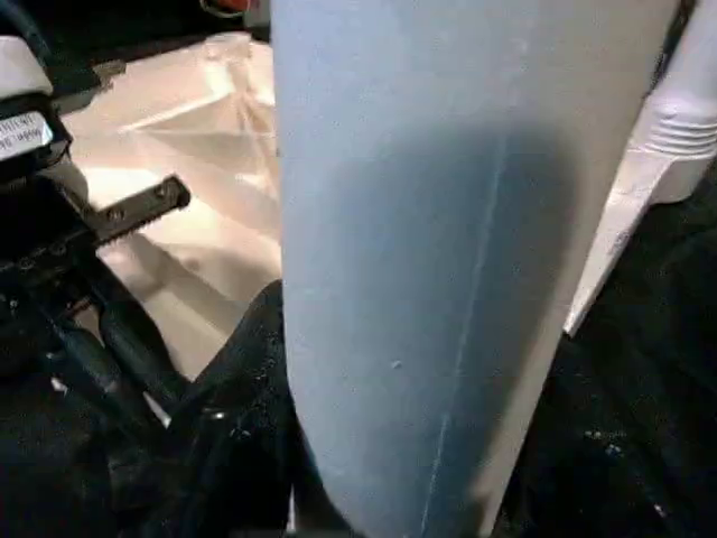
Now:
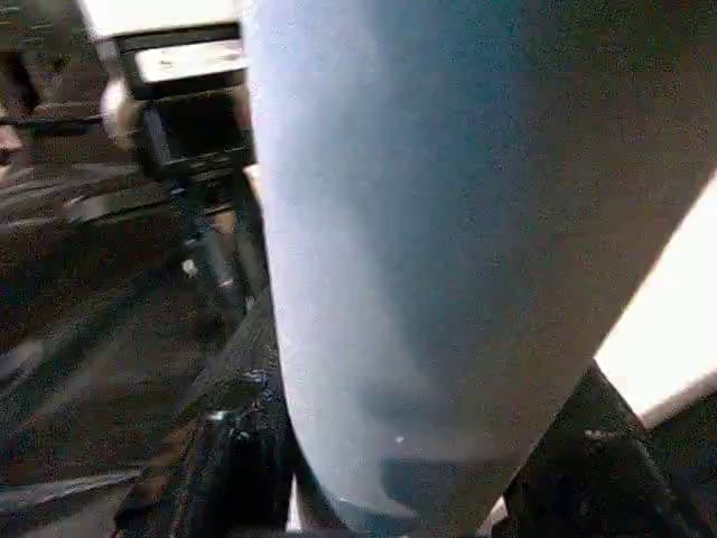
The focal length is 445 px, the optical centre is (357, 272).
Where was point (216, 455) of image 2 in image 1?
on the gripper
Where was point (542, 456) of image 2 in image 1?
on the gripper
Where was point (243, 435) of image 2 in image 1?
on the gripper
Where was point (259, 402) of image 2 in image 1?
on the gripper
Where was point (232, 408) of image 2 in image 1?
on the gripper
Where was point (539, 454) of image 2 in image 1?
on the gripper
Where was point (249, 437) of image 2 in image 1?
on the gripper
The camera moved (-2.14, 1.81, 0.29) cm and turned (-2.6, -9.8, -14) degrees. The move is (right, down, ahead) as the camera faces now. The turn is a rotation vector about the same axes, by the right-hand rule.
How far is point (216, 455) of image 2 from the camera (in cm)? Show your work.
Match in image 1: it moves with the camera, so can't triangulate
Depth by eye ~ 6.1 cm
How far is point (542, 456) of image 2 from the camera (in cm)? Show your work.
Match in image 1: it moves with the camera, so can't triangulate
Depth by eye ~ 7.2 cm
